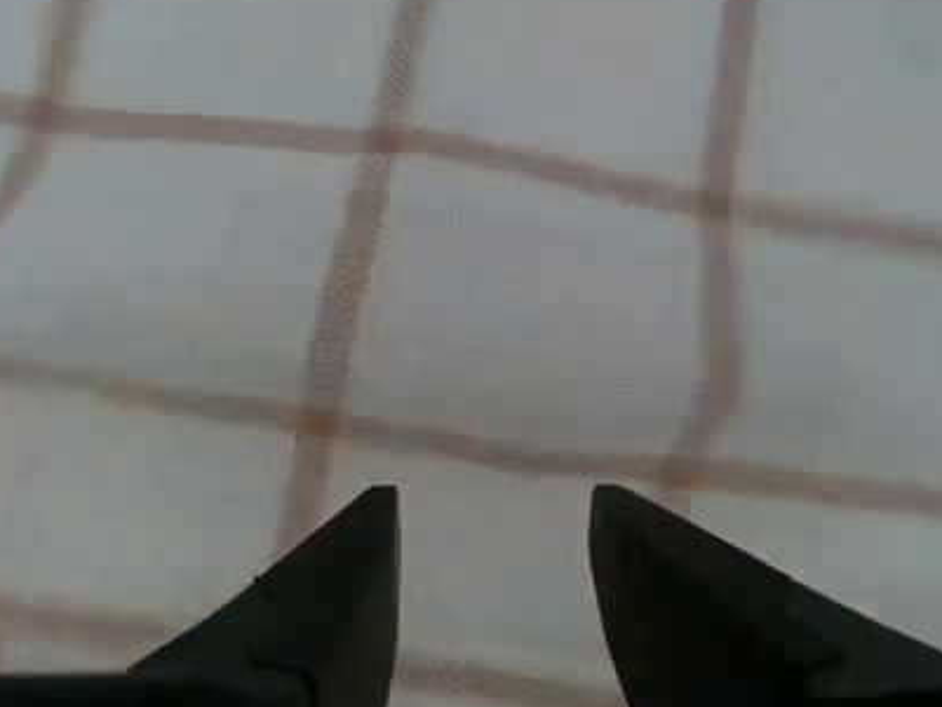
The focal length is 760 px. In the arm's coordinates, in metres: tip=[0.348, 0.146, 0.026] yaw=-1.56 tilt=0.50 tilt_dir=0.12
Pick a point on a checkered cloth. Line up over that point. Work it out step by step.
Checkered cloth: at (179, 247)
Going straight down, the gripper lands at: (499, 524)
Error right in the image ≈ -0.062 m
Error up in the image ≈ 0.055 m
Image right, in the arm's axes = (cos(yaw), sin(yaw)) = (cos(-1.56), sin(-1.56)) = (0.011, -1.000)
Image up, in the arm's axes = (-sin(yaw), cos(yaw)) = (1.000, 0.011)
Move = error right * image right + error up * image up = -0.062 * (0.011, -1.000) + 0.055 * (1.000, 0.011) = (0.054, 0.063) m
Target = tip + move = (0.348, 0.146) + (0.054, 0.063) = (0.402, 0.209) m
Distance to move = sqrt(0.054^2 + 0.063^2) = 0.083 m
Lined up before the move (within 0.02 m)? 0.083 >= 0.02, so no
